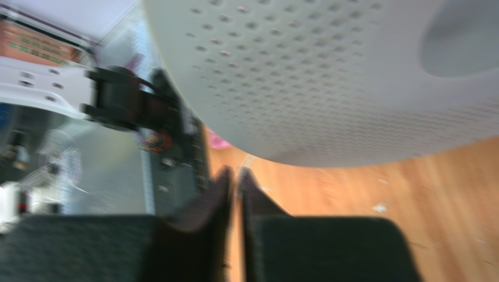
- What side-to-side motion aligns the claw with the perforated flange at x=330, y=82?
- Right 3.2 cm.
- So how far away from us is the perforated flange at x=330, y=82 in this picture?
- Approx. 8.0 cm.
